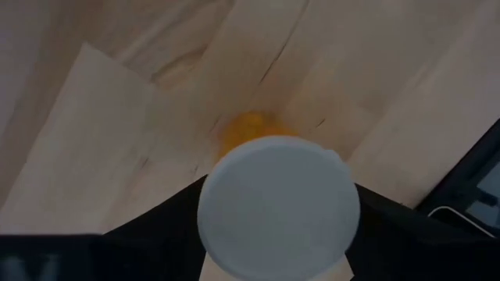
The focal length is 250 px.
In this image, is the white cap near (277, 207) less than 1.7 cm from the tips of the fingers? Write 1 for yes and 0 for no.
0
